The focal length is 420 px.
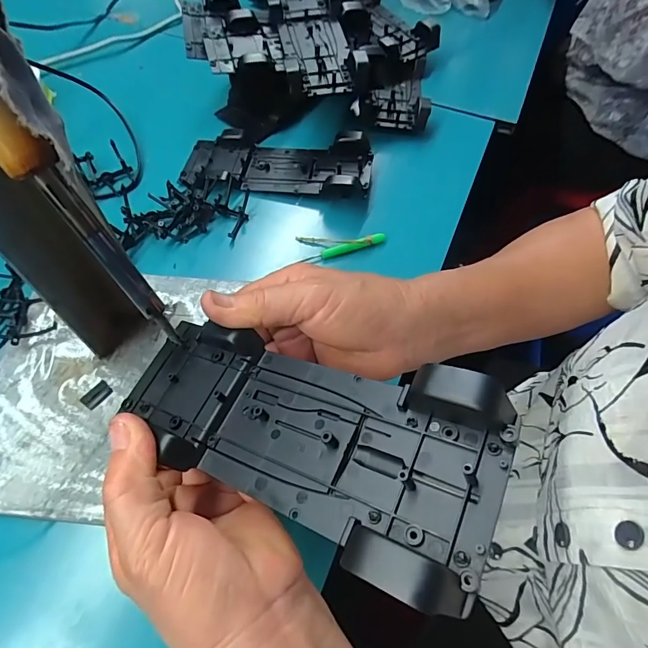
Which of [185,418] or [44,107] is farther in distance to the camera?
[185,418]

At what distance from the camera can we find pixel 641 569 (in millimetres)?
186

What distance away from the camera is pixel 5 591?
0.252 m

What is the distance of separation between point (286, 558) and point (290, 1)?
552mm

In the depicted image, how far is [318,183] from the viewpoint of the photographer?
42.2cm

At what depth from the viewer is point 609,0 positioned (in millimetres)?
627

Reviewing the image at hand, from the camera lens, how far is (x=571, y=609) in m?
0.233

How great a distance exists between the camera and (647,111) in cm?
72.9

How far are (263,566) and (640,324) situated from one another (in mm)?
224

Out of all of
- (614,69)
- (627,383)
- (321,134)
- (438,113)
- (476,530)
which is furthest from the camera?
(614,69)

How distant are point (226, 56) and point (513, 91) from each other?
534mm

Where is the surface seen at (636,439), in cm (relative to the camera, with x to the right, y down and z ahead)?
(15.4, 5.7, 20.6)

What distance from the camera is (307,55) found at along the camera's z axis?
0.437 meters

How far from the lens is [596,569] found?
20.7 cm

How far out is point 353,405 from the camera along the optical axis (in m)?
0.190

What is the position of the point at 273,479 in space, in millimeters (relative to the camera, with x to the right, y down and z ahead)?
(-22, 68, 183)

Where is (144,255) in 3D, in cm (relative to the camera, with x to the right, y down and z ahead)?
(-16.5, -6.2, 38.4)

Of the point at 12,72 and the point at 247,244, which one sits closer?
the point at 12,72

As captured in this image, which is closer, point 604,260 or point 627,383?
point 627,383

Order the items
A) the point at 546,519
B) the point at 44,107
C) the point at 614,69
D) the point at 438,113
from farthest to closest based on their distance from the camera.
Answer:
the point at 614,69
the point at 438,113
the point at 546,519
the point at 44,107

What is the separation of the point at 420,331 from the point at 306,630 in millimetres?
157

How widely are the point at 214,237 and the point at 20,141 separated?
0.784ft

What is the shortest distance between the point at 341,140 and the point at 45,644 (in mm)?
454
